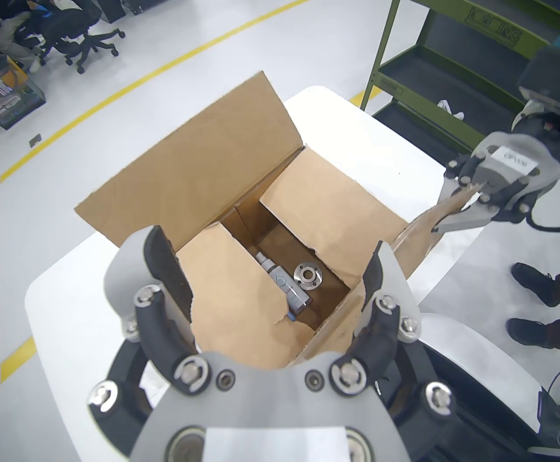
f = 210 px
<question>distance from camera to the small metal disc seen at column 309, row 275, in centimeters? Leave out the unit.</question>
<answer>40.4</answer>
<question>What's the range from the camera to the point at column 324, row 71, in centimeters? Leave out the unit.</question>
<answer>161.1</answer>
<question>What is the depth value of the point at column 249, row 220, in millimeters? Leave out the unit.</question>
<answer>370</answer>
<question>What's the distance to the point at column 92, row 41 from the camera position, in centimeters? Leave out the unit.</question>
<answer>187.2</answer>
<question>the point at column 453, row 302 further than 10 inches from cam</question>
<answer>yes</answer>
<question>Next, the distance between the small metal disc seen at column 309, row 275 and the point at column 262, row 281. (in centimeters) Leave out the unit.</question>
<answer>16.3</answer>
